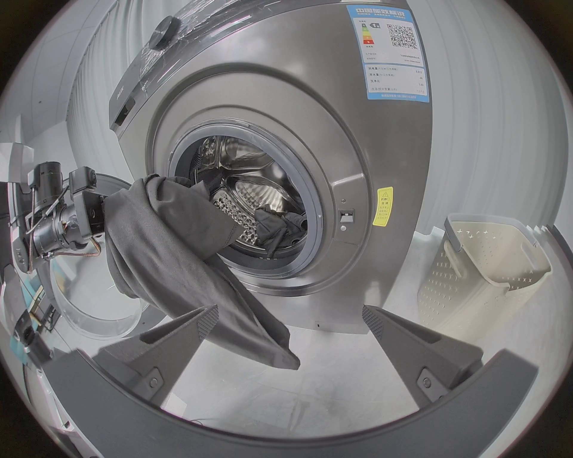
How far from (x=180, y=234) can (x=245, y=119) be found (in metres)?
0.161

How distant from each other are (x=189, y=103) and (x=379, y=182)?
0.277 metres

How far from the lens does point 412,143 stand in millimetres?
120

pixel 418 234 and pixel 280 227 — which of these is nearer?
pixel 280 227

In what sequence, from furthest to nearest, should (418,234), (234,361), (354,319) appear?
1. (418,234)
2. (234,361)
3. (354,319)

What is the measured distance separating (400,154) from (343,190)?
0.078 metres

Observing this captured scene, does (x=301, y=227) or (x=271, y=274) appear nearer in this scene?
(x=271, y=274)

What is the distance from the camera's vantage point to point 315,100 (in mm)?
129

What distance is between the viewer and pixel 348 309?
332mm

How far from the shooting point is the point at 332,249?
0.802ft

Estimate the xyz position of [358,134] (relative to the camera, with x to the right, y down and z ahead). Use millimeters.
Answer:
(73, -97, 135)

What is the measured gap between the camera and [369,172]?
155 mm

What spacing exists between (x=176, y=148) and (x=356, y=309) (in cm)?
49.3

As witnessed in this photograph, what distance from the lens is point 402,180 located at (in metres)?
0.146

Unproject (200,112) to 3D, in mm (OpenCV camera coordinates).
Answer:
(-121, -164, 170)

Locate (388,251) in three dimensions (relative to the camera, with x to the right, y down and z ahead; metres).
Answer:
(0.152, 0.034, 0.206)

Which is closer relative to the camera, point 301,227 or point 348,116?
point 348,116

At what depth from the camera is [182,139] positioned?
7.77 inches

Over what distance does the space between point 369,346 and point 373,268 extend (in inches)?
14.73

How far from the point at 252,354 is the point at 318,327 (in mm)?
303

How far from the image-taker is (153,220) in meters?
0.139

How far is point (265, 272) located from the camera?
352 millimetres

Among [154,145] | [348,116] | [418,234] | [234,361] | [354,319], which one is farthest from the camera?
[418,234]
